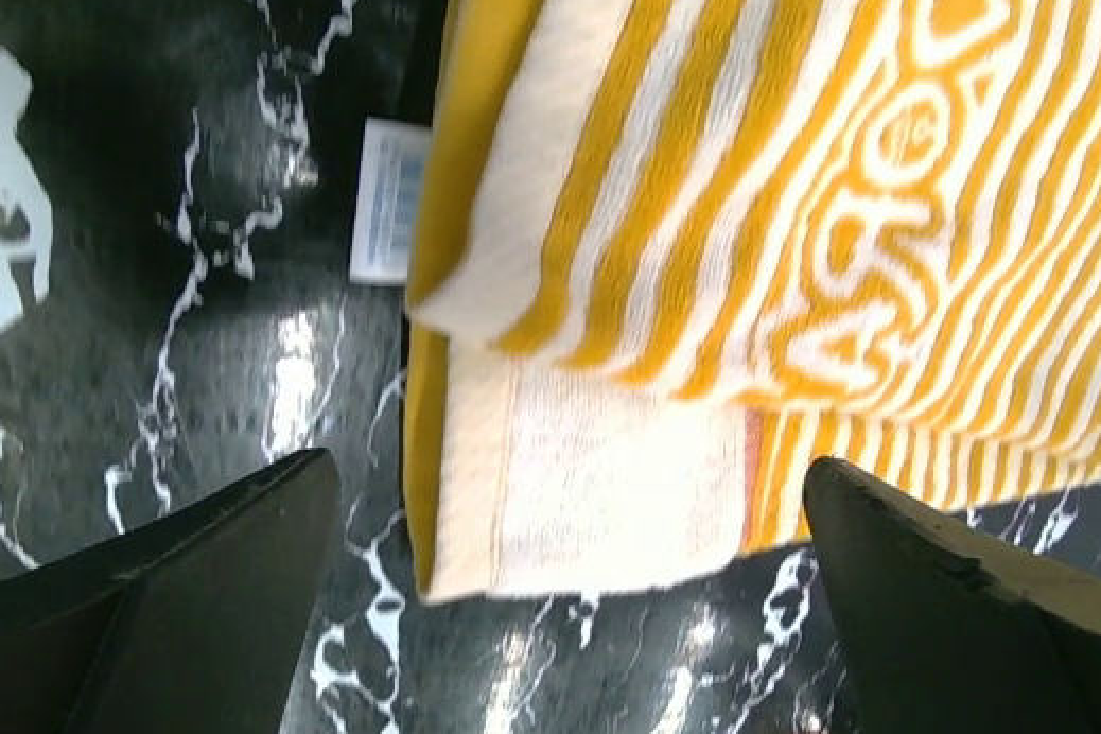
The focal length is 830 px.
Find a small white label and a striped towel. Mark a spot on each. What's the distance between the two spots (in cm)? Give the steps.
Small white label: at (395, 151), depth ~ 18.2 cm
Striped towel: at (847, 158), depth ~ 20.6 cm
Offset in the image plane ~ 10.8 cm
Depth offset = 20.6 - 18.2 = 2.4 cm
Straight-line distance = sqrt(offset in the image plane**2 + depth offset**2) = sqrt(10.8**2 + 2.4**2) = 11.1 cm
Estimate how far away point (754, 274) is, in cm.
19.9
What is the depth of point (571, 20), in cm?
16.3
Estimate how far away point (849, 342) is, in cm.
22.2
